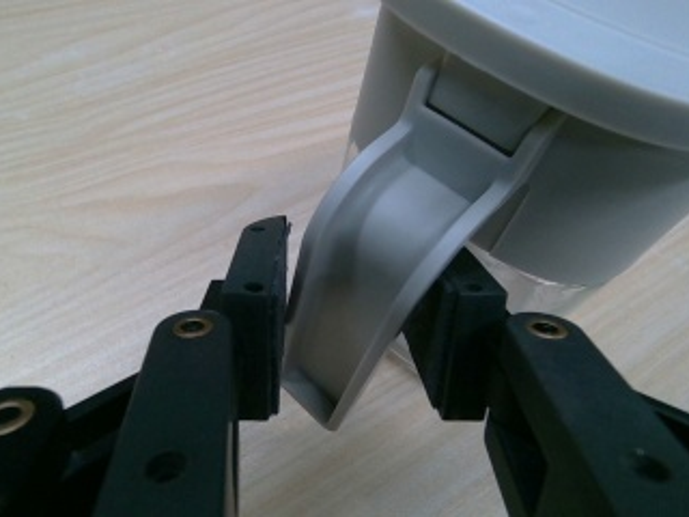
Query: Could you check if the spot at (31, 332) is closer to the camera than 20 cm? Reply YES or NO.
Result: YES
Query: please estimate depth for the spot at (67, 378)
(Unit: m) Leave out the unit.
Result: 0.137
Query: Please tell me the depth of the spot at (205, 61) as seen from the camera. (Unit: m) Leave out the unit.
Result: 0.236
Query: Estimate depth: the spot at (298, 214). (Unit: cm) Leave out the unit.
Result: 18.8
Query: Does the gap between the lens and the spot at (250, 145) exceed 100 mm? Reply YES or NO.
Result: YES
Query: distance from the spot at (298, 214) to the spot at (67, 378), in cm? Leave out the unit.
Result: 9.9
